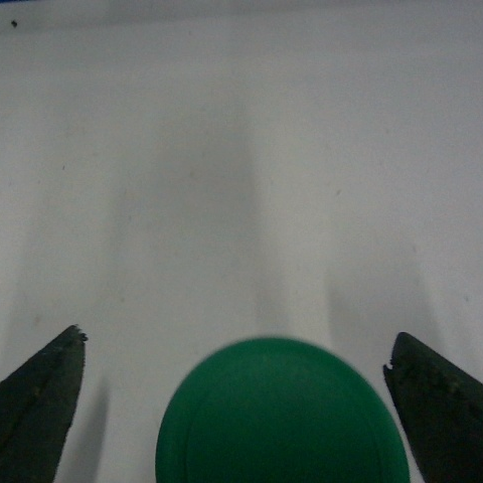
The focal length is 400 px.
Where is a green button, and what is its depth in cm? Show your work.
Position in the image: (272, 410)
Edges: (166, 410), (387, 410)
Span in the image = 387 - 166 = 221 px
Actual span ≈ 4.1 cm
Distance = focal length * actual span / span in the image = 400 * 4.1 / 221 = 7.4 cm
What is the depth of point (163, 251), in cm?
16.7
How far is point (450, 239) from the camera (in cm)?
15.9
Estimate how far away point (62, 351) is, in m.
0.09
